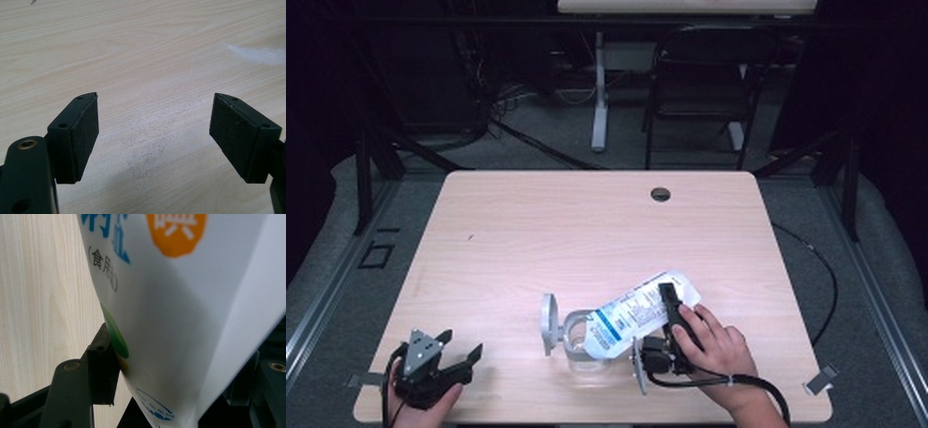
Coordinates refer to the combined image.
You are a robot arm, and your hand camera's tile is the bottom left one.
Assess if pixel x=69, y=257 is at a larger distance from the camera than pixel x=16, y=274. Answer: Yes
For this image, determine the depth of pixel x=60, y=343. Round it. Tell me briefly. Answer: Maybe 0.22 meters.
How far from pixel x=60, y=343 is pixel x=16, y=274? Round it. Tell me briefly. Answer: ~0.09 meters
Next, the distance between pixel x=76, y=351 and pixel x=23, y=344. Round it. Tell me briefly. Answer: Somewhere around 0.08 meters.
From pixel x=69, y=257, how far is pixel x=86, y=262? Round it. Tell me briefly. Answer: About 0.04 meters.
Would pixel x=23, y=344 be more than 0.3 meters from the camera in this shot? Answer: No
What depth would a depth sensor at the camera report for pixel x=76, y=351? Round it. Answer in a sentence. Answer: It's roughly 0.25 meters from the lens.
